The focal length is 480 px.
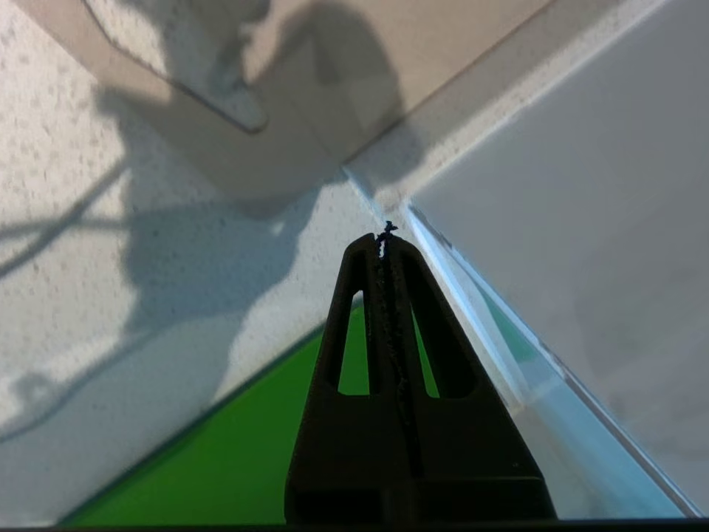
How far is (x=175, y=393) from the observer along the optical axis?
0.341 meters

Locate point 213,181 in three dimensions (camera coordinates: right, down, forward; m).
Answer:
(-0.076, -0.045, 0.253)

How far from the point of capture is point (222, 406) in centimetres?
37.4

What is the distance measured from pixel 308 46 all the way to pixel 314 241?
122 mm

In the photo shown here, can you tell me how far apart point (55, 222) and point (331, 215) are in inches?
6.00

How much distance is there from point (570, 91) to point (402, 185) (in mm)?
95

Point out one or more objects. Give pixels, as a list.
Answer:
- green mat [216, 459]

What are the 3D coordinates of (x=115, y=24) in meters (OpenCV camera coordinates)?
(-0.098, -0.099, 0.190)

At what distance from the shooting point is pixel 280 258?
306 millimetres

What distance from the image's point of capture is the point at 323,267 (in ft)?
1.073

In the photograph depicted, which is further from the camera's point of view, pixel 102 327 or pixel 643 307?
pixel 102 327

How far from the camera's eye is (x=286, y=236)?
0.974ft

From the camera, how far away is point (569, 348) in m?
0.185

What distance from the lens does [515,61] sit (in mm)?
253

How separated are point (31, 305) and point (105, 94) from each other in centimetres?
12.6

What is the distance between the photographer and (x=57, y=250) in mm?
240

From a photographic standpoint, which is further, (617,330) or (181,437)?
(181,437)

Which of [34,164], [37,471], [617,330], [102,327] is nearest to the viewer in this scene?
[617,330]
